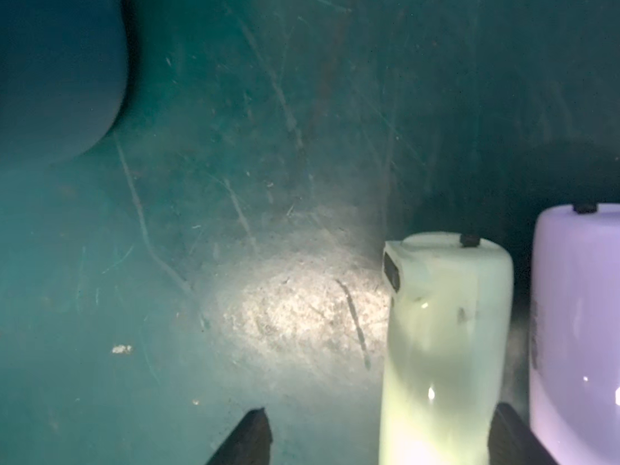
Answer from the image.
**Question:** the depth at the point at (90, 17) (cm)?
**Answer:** 13.5 centimetres

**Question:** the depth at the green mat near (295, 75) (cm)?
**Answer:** 13.7 centimetres

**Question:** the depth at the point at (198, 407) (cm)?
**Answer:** 18.8 centimetres

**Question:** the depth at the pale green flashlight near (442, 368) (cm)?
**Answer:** 10.2 centimetres

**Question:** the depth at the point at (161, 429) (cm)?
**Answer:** 20.0 centimetres

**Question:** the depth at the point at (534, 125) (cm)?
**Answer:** 11.1 centimetres

